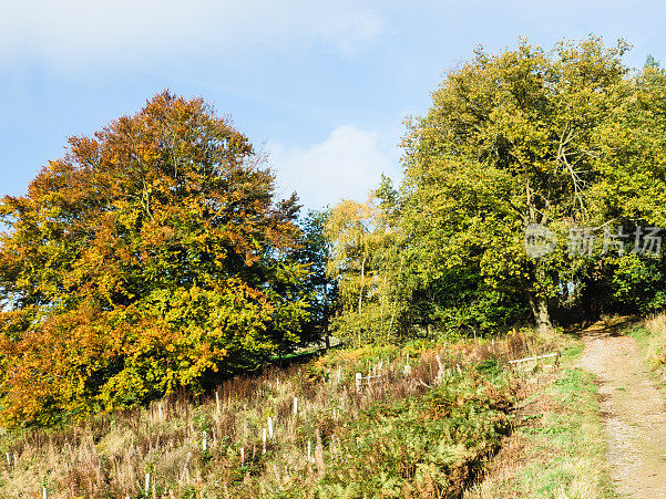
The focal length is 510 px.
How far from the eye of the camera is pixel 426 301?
2855 centimetres

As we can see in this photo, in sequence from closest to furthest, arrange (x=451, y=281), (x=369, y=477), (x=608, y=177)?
1. (x=369, y=477)
2. (x=608, y=177)
3. (x=451, y=281)

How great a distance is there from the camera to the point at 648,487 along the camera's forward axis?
7238mm

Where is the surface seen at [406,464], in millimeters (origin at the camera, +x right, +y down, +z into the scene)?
(1080, 3183, 7660)

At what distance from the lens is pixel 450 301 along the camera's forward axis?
88.3ft

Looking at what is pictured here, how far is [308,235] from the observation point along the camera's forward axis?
36.9 m

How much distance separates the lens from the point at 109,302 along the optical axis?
22599 millimetres

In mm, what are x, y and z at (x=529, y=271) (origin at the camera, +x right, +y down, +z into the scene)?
(8674, 978, 22802)

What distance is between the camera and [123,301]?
23229 mm

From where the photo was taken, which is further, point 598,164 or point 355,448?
point 598,164

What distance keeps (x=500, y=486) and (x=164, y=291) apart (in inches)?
650

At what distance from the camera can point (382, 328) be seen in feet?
86.0

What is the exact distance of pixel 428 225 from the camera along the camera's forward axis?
23680 millimetres

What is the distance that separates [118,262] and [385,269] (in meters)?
14.3

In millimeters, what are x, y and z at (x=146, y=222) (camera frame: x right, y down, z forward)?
(-7915, -1131, 21637)

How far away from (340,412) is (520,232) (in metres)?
12.6

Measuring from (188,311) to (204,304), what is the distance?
2.63 feet

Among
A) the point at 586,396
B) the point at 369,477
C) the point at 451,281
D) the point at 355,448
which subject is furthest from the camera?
the point at 451,281

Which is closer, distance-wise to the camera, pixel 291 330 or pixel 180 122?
pixel 180 122

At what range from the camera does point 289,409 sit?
595 inches

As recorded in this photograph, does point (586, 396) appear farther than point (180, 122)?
No

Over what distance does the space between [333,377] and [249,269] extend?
8419 millimetres

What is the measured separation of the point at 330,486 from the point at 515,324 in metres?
21.4
